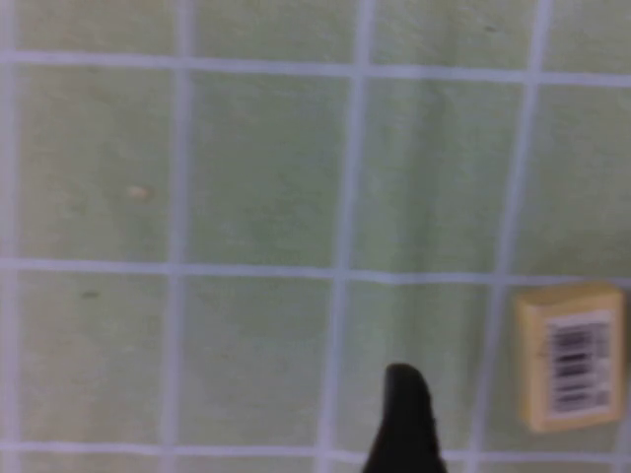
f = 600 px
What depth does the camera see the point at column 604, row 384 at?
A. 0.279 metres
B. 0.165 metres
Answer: B. 0.165 metres
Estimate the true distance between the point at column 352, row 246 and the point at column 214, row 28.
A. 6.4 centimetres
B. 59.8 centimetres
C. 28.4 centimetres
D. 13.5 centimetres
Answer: A. 6.4 centimetres
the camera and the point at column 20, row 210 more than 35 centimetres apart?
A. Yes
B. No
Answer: B. No
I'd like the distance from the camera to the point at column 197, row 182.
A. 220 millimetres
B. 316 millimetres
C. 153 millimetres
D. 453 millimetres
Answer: C. 153 millimetres
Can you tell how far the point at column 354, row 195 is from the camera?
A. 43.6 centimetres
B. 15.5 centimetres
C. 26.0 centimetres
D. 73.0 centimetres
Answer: B. 15.5 centimetres
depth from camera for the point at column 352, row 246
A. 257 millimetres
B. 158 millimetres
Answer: B. 158 millimetres
